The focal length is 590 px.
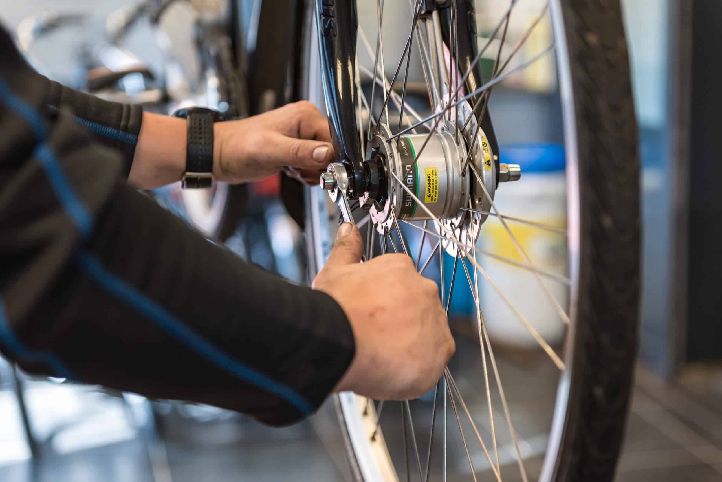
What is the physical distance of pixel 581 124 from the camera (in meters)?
0.35

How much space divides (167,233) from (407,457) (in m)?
0.43

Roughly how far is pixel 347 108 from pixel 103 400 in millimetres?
1259

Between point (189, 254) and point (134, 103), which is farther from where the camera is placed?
point (134, 103)

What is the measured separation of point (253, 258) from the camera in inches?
77.5

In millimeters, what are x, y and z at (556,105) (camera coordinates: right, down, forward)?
(641, -444, 1940)

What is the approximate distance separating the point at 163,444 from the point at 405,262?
3.67ft

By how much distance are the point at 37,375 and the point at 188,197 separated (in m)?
1.18

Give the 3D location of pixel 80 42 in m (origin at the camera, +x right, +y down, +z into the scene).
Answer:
(-1.00, -0.71, 2.11)

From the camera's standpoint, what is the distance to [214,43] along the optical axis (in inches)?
42.6

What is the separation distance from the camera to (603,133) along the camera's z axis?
1.12 ft

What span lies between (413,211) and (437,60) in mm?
166

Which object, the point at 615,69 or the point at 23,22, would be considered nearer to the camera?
the point at 615,69

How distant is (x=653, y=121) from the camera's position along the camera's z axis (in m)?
1.53

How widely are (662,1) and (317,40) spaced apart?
3.91 ft

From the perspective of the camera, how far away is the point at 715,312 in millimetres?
1548

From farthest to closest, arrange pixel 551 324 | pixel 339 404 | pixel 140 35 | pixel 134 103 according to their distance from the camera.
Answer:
pixel 140 35 → pixel 551 324 → pixel 134 103 → pixel 339 404

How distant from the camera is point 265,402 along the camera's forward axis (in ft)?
1.07

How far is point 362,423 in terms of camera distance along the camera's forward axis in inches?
29.8

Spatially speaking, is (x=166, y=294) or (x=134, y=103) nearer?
(x=166, y=294)

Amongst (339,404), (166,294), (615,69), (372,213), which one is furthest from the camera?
(339,404)

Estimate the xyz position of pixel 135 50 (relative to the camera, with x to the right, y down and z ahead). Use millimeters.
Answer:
(-934, -790, 2451)

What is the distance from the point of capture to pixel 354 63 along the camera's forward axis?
58 centimetres
